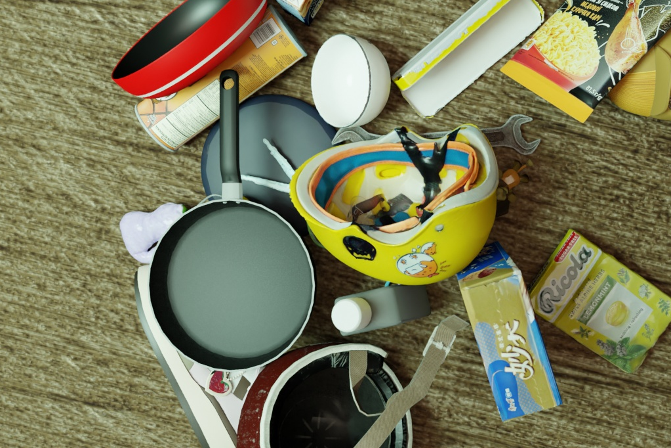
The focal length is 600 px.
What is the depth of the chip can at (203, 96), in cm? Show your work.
Edges: (148, 134), (291, 30)
Physical size parallel to the image plane ~ 22.6 cm
Apparent size = sqrt((291 - 148)**2 + (134 - 30)**2) = 177 px
Distance from the camera = focal length * physical size / apparent size = 600 * 22.6 / 177 = 76.6 cm
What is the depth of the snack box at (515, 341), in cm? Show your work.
Edges: (481, 250), (531, 413)
Physical size parallel to the image plane ~ 20.5 cm
Apparent size = sqrt((531 - 481)**2 + (413 - 250)**2) = 170 px
Distance from the camera = focal length * physical size / apparent size = 600 * 20.5 / 170 = 72.4 cm
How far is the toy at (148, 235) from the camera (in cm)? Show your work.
Edges: (179, 203), (140, 262)
Physical size parallel to the image plane ~ 9.6 cm
Apparent size = sqrt((179 - 140)**2 + (262 - 203)**2) = 71 px
Distance from the camera = focal length * physical size / apparent size = 600 * 9.6 / 71 = 81.1 cm
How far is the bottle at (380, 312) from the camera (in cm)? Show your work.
Edges: (332, 321), (427, 294)
Physical size parallel to the image plane ~ 12.0 cm
Apparent size = sqrt((427 - 332)**2 + (321 - 294)**2) = 99 px
Distance from the camera = focal length * physical size / apparent size = 600 * 12.0 / 99 = 72.7 cm
